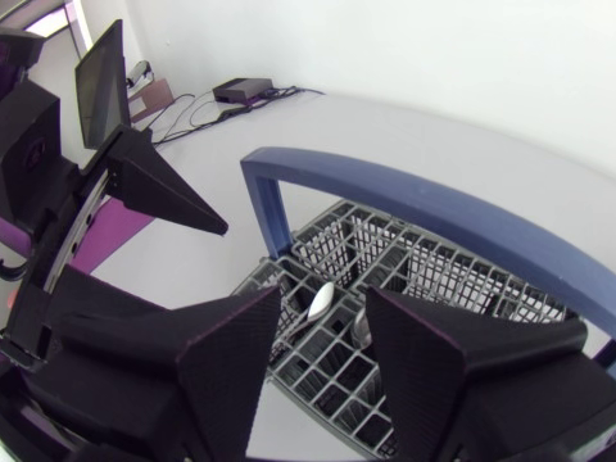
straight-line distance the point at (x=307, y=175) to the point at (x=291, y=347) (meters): 0.103
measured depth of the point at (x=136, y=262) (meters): 0.436
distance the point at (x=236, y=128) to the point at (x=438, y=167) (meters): 0.539
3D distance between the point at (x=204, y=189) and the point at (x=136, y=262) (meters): 0.199
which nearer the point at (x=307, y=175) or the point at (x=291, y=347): point at (x=307, y=175)
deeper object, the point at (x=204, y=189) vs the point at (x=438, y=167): point at (x=204, y=189)
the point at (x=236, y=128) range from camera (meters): 0.748
